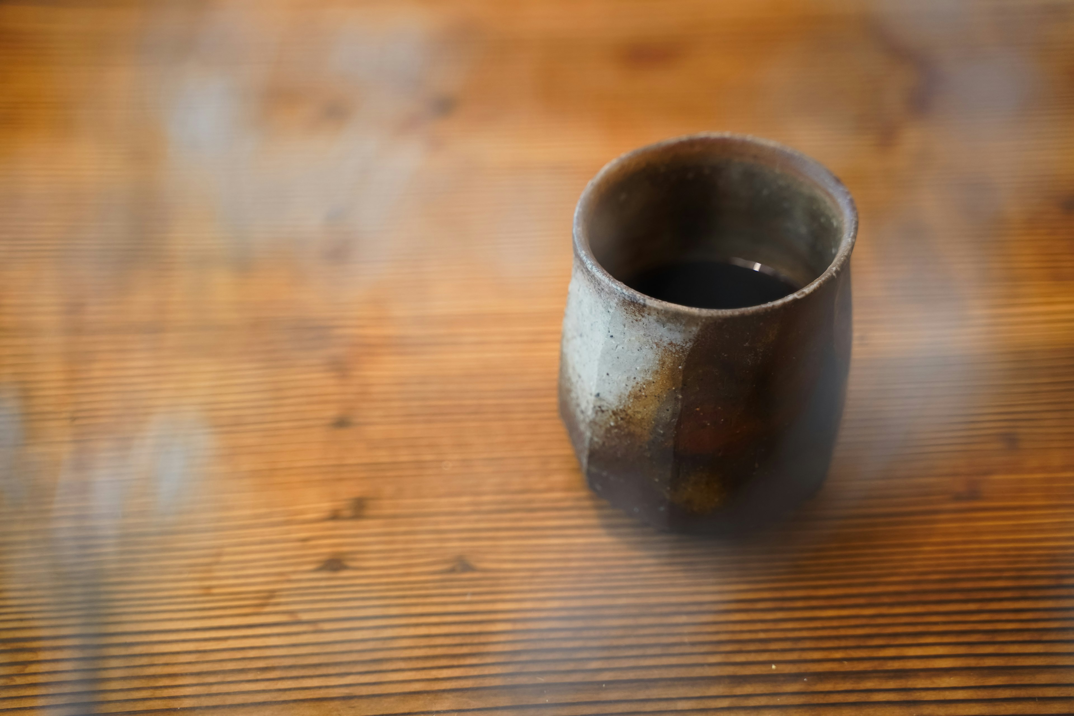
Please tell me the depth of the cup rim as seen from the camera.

That's 0.361 m.

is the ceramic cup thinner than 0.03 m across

No

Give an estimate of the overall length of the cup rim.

It's about 0.074 m long.

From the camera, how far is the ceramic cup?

The depth is 0.319 m.

